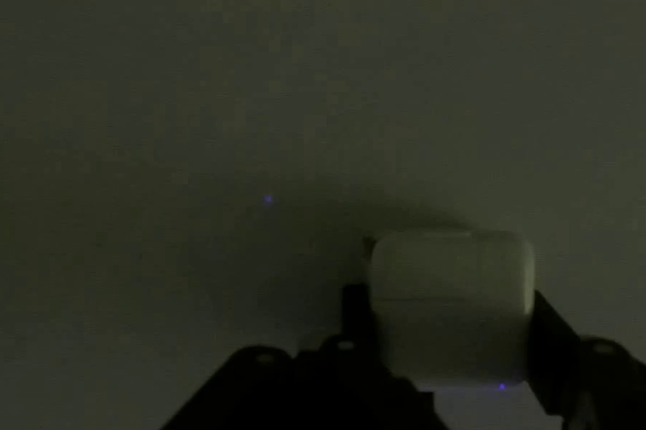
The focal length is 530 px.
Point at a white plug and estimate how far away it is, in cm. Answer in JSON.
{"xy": [451, 279], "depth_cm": 14.7}
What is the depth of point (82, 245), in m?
0.171
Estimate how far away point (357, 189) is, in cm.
17.6
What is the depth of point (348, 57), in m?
0.172
